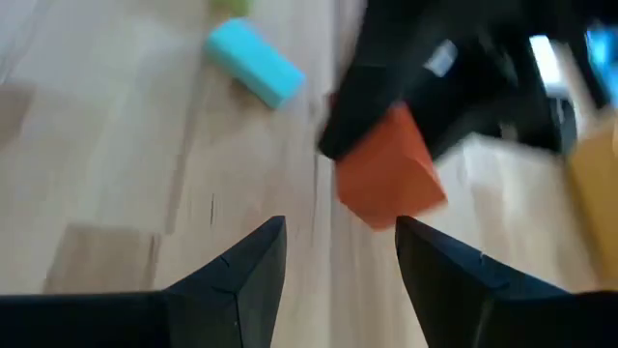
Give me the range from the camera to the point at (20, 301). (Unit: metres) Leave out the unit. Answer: 0.036
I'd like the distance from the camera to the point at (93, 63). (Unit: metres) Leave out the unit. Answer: 0.171
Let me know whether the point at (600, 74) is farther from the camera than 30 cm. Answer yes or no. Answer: Yes
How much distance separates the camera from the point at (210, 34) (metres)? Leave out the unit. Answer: 0.211
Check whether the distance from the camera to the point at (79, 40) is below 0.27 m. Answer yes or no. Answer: Yes
